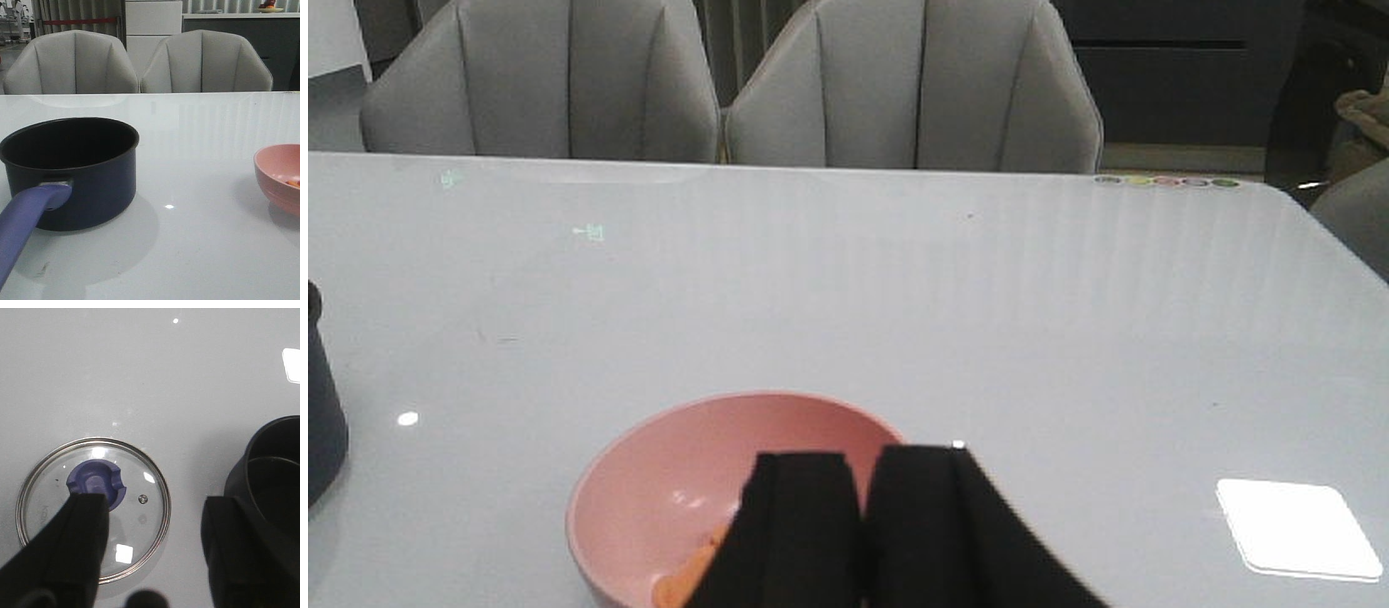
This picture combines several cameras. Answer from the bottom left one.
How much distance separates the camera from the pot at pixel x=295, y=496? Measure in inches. About 15.5 in.
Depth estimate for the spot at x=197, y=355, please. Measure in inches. About 19.6 in.
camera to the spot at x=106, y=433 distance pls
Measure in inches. About 16.0 in.
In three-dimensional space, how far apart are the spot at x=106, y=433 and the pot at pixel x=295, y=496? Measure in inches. About 10.1 in.
